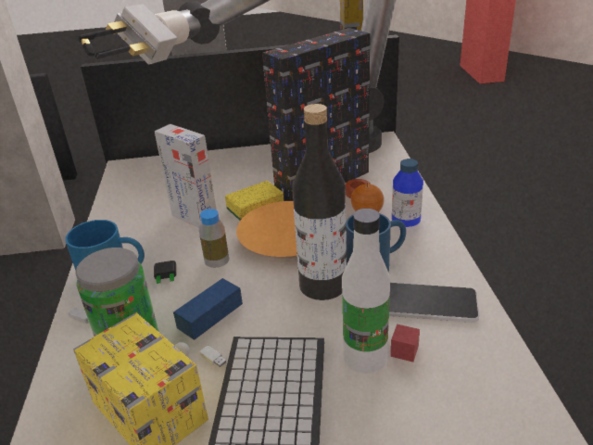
**Question:** Is it the case that the bottle near x=408, y=194 lies farther from the camera than the box near x=143, y=383?
**Answer:** Yep

**Question:** From the camera's viewpoint, is pixel x=10, y=127 closer in than the jar near x=113, y=288?
**Answer:** Nope

**Question:** is pixel x=3, y=240 behind the block near x=405, y=342 depth-wise
**Answer:** Yep

**Question:** The block near x=405, y=342 to the bottle near x=408, y=194, how far? No need to be exact.
**Answer:** 327 millimeters

**Question:** Using depth, how far is the jar near x=113, y=288 from the box near x=143, y=383? No need to be exact.
**Answer:** 140 millimeters

**Question:** For this image, determine the depth of pixel x=306, y=425. No need to be exact.
**Answer:** 693 millimeters

**Question:** Work out how far pixel x=354, y=324 is from the camera's viewpoint. No need to be exact.
**Answer:** 736 millimeters

**Question:** Which one is closer up, pixel x=435, y=349 or pixel x=288, y=281?
**Answer:** Pixel x=435, y=349

